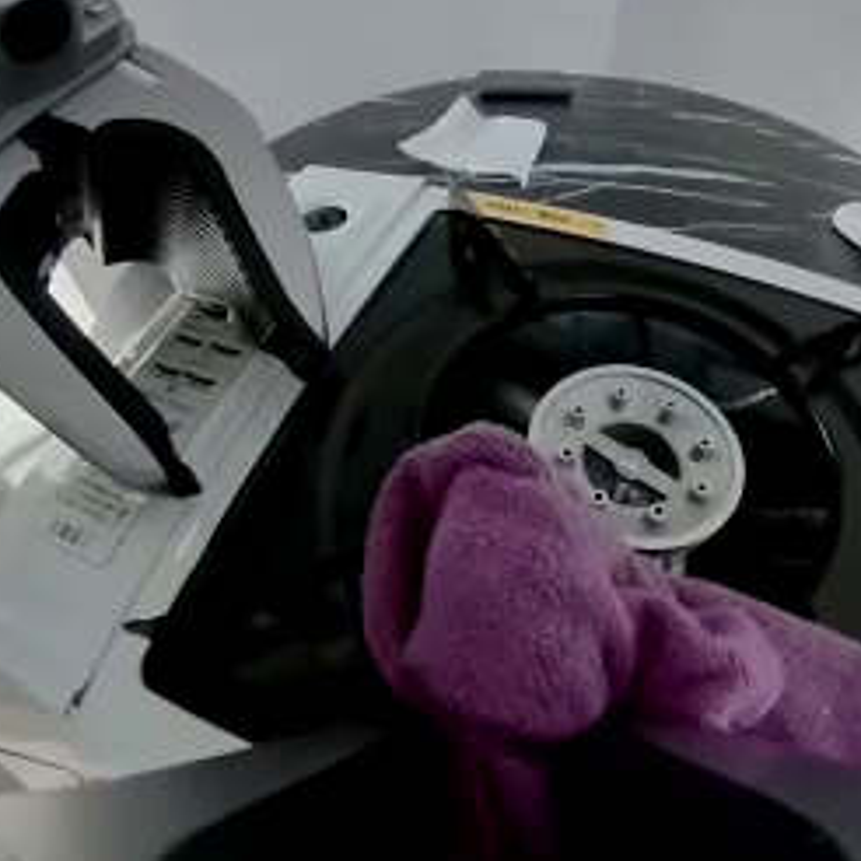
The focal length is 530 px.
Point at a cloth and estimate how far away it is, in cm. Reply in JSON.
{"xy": [512, 586], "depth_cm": 9.4}
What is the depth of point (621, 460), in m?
0.165
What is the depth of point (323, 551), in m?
0.137
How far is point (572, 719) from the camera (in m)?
0.086
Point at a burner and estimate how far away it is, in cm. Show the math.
Position in the image: (635, 446)
Edges: (575, 375), (723, 524)
Size in the image = √((723 - 575)² + (524 - 375)²) = 210 px
Physical size ≈ 6.8 cm
Distance = focal length × physical size / size in the image = 530 × 6.8 / 210 = 17.2 cm
